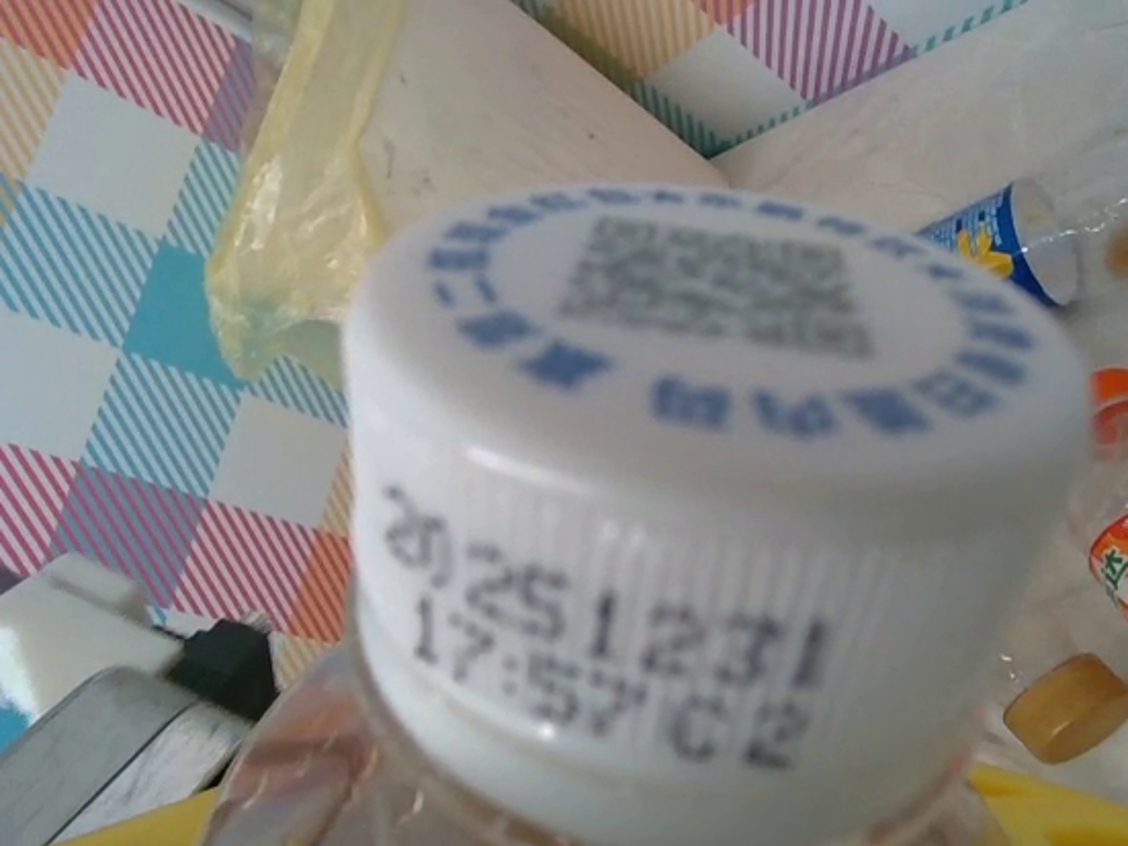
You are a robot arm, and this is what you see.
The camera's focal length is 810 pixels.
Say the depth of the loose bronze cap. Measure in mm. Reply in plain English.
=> That's 270 millimetres.
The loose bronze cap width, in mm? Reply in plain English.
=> Maybe 39 millimetres.
